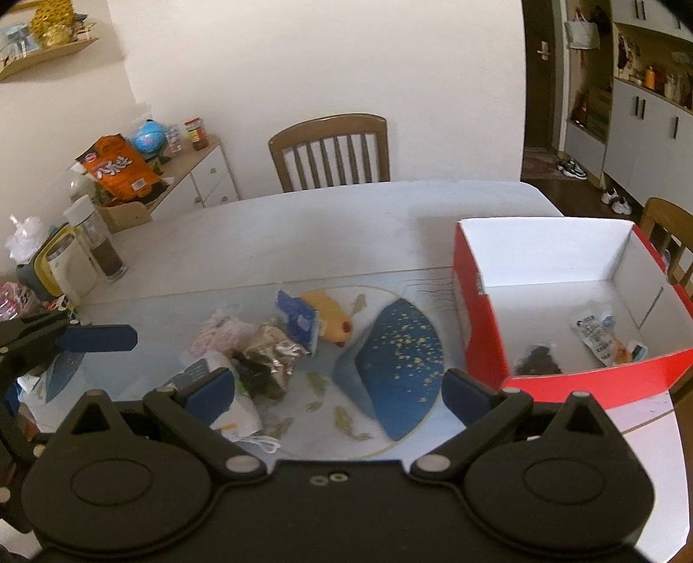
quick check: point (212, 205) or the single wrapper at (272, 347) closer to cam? The single wrapper at (272, 347)
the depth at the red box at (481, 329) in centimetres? 27.3 cm
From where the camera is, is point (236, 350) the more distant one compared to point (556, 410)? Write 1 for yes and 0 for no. 1
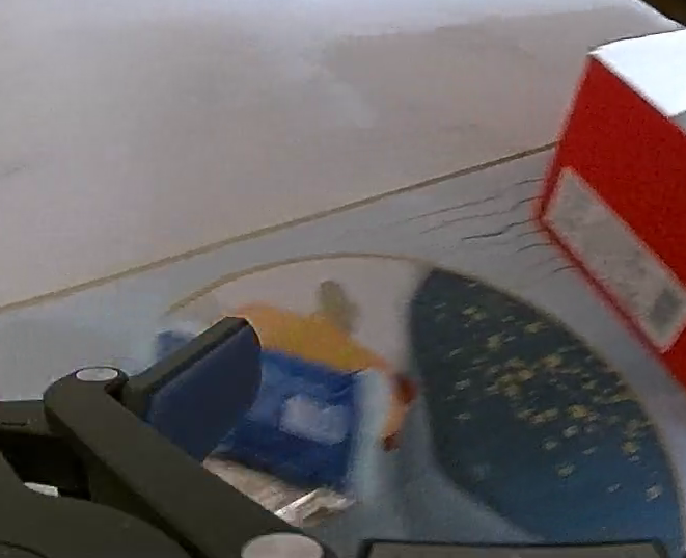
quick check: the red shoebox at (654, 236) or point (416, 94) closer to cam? The red shoebox at (654, 236)
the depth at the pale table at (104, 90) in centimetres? 44.6 cm
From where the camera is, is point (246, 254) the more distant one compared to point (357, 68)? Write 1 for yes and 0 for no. 0
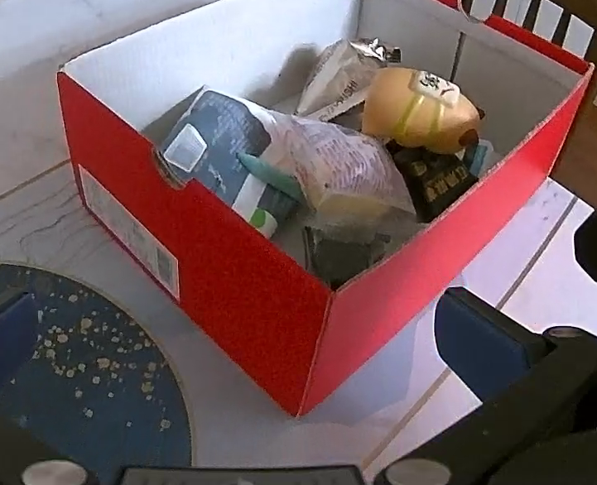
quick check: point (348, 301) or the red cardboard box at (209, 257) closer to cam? Point (348, 301)
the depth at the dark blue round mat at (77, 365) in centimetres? 32.2 cm
